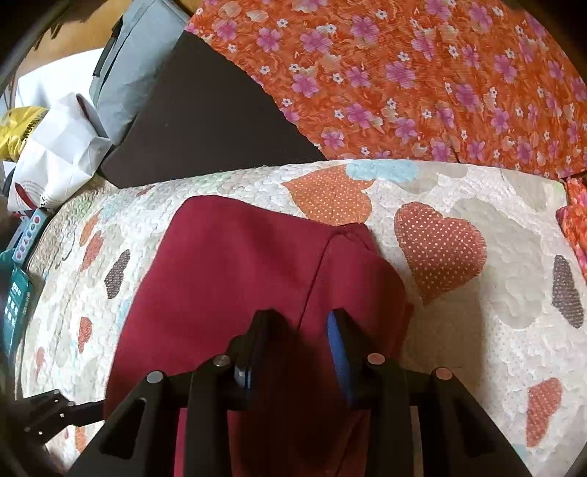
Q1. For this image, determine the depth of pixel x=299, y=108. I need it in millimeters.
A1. Roughly 242 millimeters

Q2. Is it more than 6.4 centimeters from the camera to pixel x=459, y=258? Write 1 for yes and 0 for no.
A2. 1

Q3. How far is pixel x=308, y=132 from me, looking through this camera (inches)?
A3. Roughly 10.6 inches

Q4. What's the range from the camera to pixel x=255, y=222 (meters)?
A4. Roughly 0.149 meters

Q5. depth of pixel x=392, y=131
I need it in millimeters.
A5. Roughly 231 millimeters

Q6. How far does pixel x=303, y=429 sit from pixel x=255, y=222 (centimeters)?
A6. Roughly 12.6 centimeters

